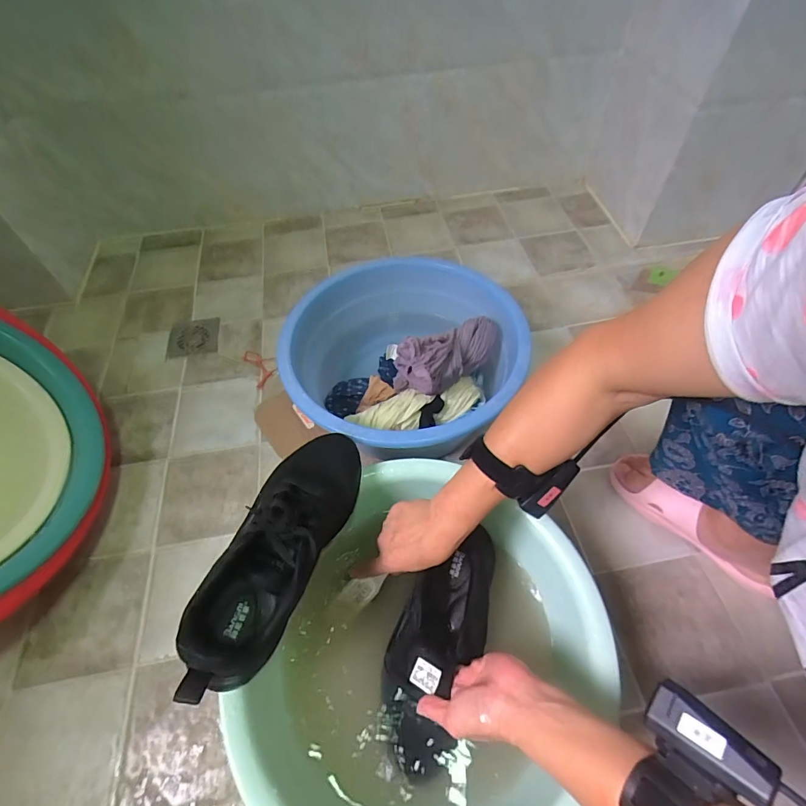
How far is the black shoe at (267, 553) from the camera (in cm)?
44.3
